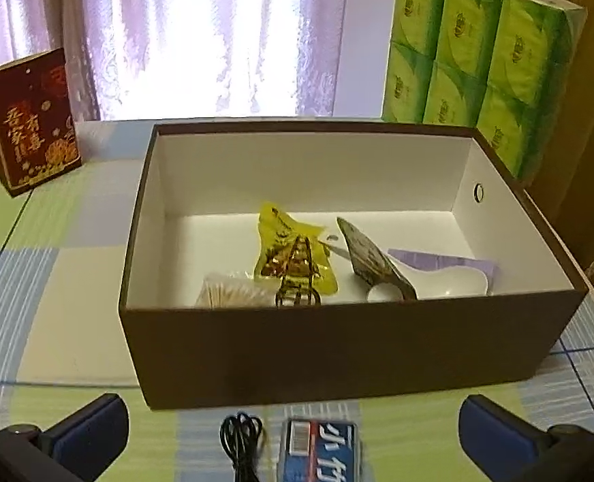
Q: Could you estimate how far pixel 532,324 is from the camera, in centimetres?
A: 35.7 cm.
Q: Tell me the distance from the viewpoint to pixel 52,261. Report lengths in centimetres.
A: 48.7 cm.
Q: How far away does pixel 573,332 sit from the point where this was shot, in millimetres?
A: 463 mm.
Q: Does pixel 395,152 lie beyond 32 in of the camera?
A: No.
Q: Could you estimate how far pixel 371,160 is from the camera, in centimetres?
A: 53.3 cm.
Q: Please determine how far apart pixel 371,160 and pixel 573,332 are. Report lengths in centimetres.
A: 28.1 cm.
